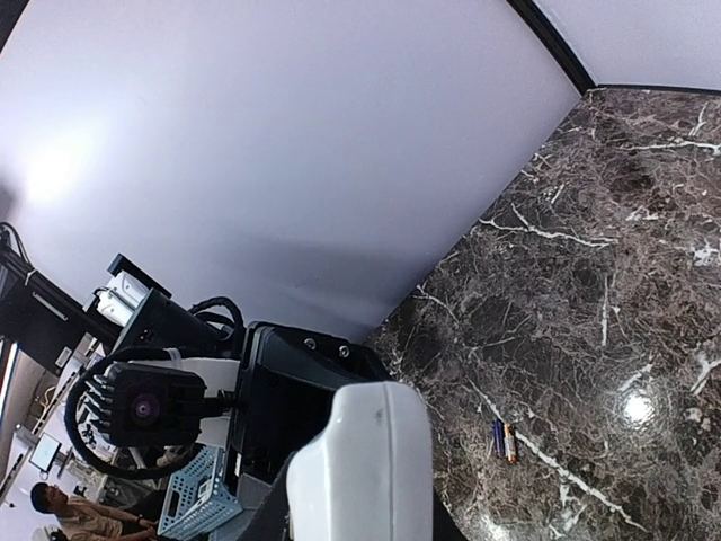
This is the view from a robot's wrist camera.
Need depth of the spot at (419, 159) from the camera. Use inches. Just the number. 26
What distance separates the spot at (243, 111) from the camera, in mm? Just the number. 578
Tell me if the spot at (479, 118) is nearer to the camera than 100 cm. yes
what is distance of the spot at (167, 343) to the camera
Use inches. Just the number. 9
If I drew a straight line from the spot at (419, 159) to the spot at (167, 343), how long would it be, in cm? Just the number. 54
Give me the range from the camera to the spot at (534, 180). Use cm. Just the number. 57
